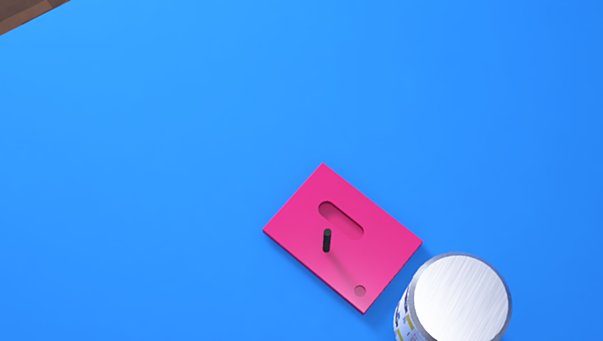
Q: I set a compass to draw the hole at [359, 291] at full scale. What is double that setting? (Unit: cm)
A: 1.0 cm
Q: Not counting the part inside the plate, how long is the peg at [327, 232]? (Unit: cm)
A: 5.2 cm
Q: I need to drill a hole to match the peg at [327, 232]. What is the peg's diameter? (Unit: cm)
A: 0.6 cm
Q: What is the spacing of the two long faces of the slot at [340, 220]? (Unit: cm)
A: 1.5 cm
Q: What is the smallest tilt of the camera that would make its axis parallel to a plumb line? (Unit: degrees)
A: 21°
